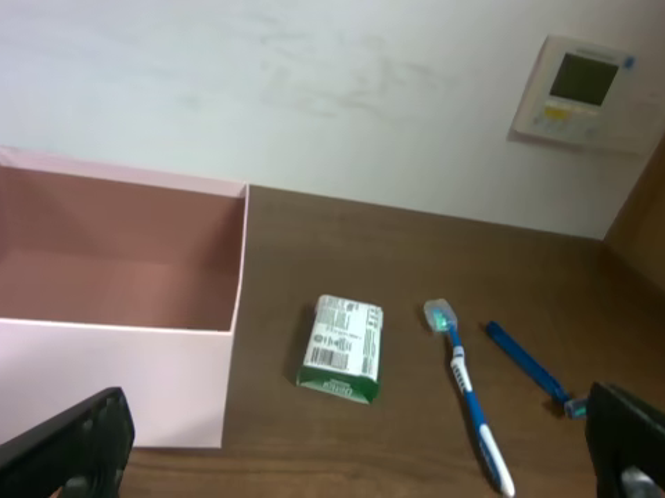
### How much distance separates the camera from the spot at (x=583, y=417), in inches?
13.9

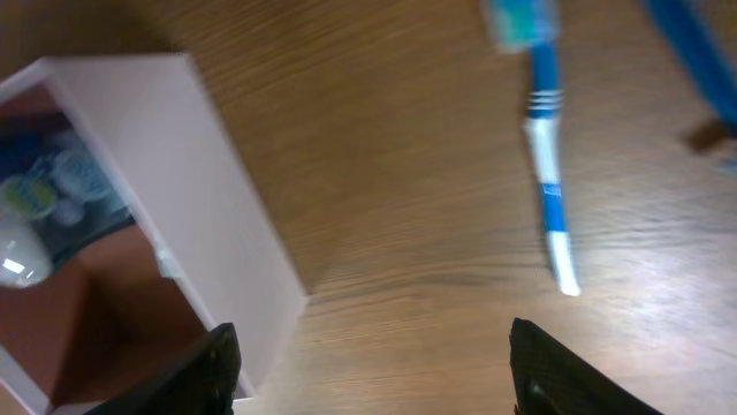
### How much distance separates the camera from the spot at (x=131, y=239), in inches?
11.9

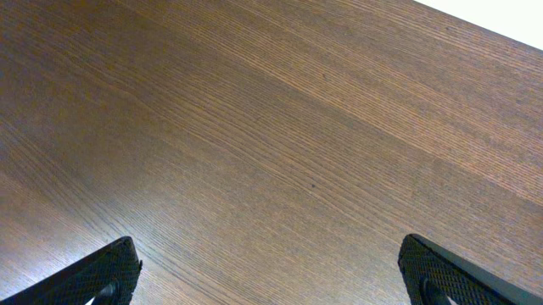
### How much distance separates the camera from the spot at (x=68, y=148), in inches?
14.3

